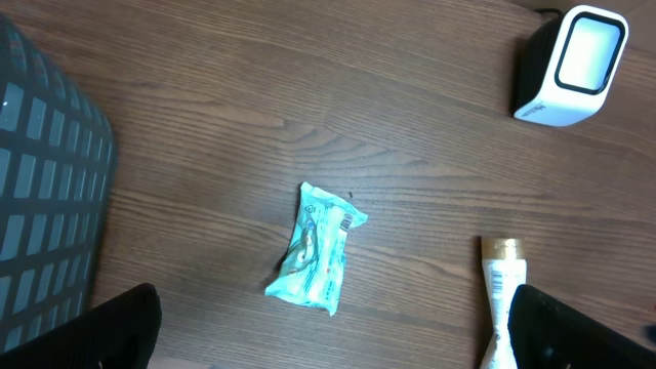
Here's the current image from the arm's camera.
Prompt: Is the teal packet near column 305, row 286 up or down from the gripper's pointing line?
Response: down

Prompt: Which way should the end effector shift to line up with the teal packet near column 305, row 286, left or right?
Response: left

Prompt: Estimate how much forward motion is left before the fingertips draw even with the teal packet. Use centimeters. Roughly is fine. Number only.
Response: 20

